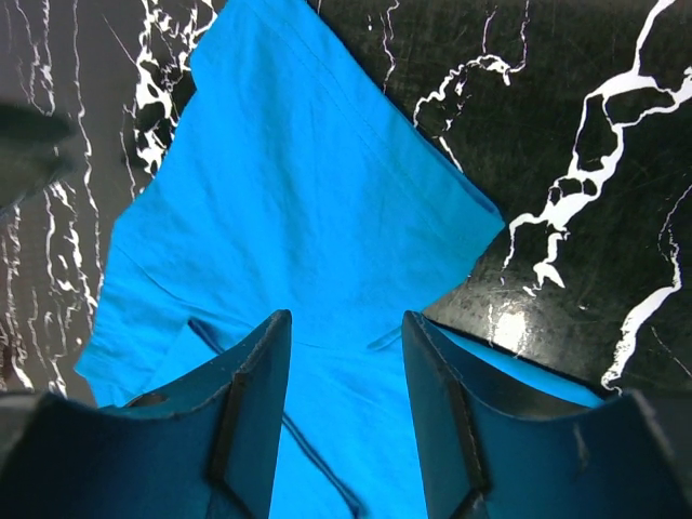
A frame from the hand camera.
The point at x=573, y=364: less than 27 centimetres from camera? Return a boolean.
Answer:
True
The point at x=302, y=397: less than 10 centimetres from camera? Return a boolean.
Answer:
False
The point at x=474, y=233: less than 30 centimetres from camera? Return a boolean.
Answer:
True
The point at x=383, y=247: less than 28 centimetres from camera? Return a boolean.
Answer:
True
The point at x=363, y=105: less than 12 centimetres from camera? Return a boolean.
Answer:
False
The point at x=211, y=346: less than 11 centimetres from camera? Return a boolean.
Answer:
False
